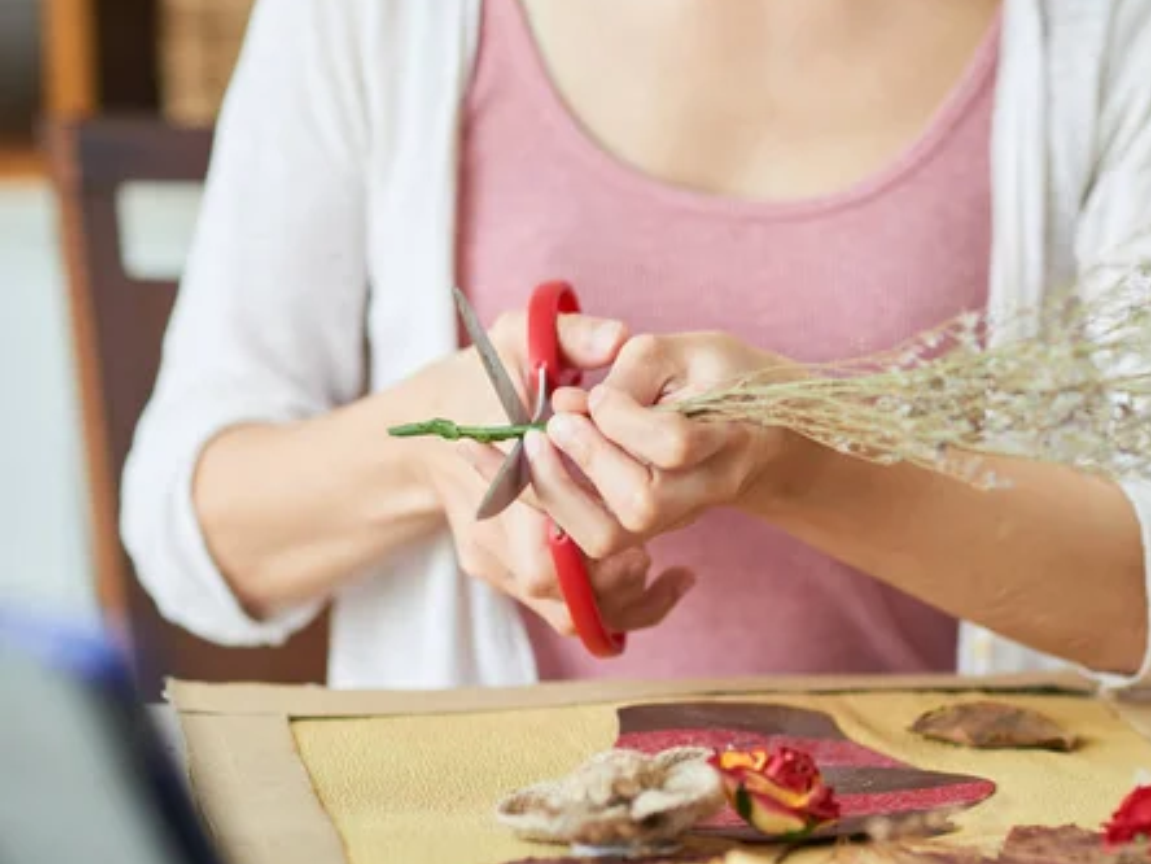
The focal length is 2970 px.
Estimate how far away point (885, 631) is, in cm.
145.8
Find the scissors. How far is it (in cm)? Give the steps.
Position in the image: (519, 460)
Endpoints: (535, 289), (589, 652)
Apparent size = √((589 − 535)² + (652 − 289)²) = 367 px
True size ≈ 14.5 cm
Distance = focal length × true size / apparent size = 2970 × 14.5 / 367 = 117.3 cm
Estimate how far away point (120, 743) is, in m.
0.755
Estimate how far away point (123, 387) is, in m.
1.586
